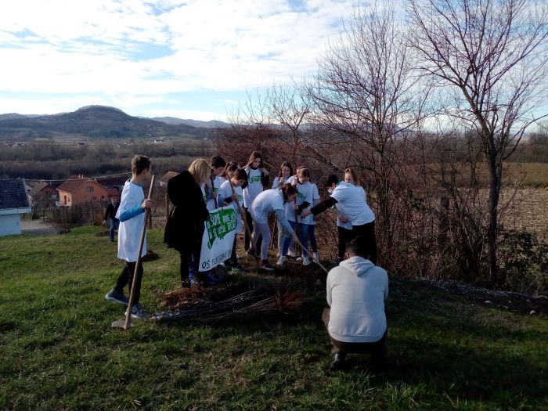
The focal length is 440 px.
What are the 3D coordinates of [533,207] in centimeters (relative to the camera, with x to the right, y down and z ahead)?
(605, 5, 1037)

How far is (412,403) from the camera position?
3.70 meters

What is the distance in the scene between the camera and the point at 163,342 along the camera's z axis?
15.6 ft

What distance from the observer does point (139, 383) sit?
4.03 m

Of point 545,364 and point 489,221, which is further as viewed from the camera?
point 489,221

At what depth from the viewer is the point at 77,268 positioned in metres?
11.2

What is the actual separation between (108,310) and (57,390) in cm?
183

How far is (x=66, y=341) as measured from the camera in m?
4.87

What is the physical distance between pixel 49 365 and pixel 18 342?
744 mm

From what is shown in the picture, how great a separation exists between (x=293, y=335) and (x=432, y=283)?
145 inches

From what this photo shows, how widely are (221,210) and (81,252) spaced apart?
8074 mm

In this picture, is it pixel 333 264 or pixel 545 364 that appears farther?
pixel 333 264

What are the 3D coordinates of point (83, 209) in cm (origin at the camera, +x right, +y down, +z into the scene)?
(-1411, 29, 3291)

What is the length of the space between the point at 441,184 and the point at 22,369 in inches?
316

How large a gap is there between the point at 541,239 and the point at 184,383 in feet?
27.0

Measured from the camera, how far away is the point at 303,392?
3.96m

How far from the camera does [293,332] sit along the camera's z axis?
199 inches

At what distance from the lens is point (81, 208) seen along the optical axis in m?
33.4

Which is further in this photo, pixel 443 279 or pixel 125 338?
pixel 443 279

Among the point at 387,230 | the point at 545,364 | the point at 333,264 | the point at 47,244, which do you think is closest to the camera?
the point at 545,364

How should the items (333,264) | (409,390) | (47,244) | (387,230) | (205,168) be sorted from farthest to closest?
(47,244)
(387,230)
(333,264)
(205,168)
(409,390)

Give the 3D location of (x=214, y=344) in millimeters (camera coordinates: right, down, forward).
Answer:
(-644, 1498, 4777)

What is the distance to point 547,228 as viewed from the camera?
9.26 m
